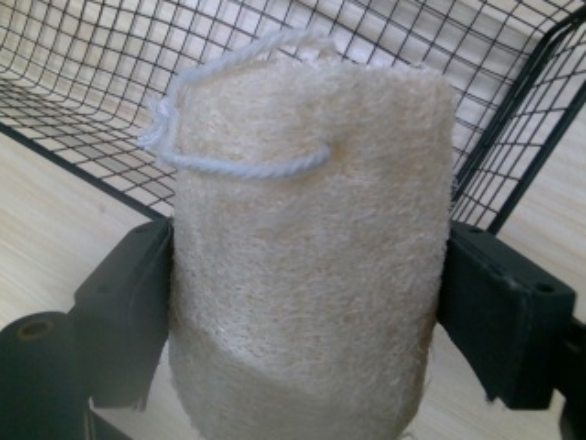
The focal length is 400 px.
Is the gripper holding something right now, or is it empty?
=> Holding something
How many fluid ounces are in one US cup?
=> 8 fluid ounces
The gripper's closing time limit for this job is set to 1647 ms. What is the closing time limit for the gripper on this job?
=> The gripper's closing time limit is 1647 ms.
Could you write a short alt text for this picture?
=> A robot gripper holds a beige loofah with a pale cord loop above a black wire basket.
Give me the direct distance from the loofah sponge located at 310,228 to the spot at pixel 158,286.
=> About 3.5 centimetres
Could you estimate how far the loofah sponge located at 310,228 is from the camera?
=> About 6.8 centimetres
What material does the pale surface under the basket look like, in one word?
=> Wood
